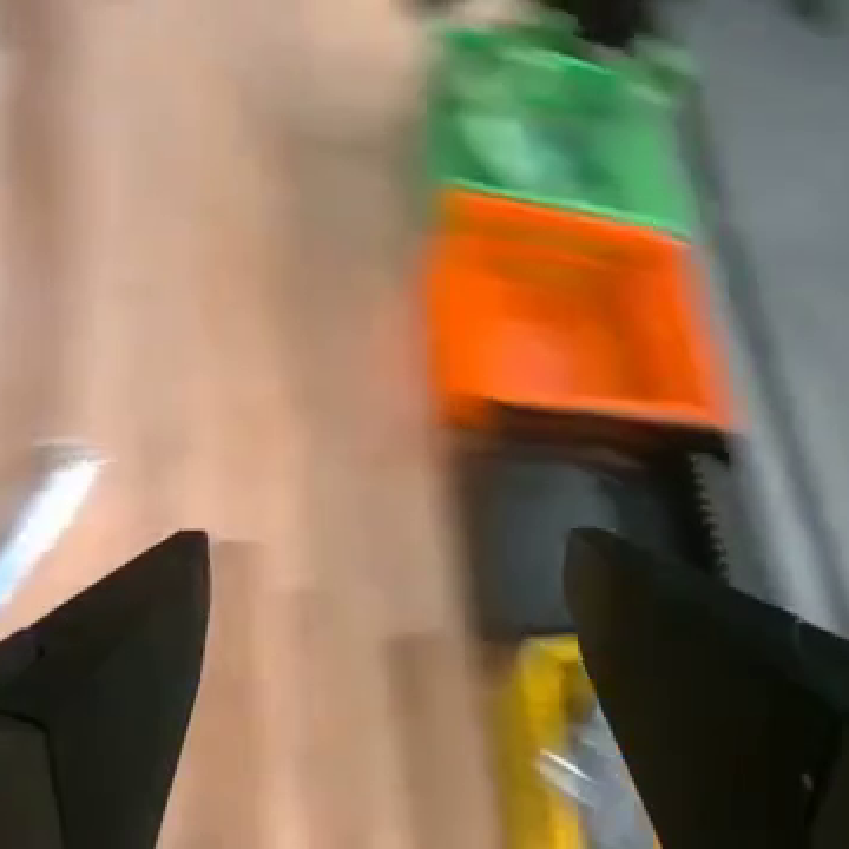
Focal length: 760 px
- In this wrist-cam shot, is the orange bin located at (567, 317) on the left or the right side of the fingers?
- Measured against the claw, the orange bin lies right.
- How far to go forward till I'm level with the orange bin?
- Only counting the approach direction, the orange bin is forward of the fingertip plane by 35.0cm.
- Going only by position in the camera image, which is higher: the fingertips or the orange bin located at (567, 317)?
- The orange bin located at (567, 317) is higher in the camera image.
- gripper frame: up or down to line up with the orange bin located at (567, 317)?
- In the gripper's frame, pointing straight at the orange bin located at (567, 317) requires the gripper to move down.
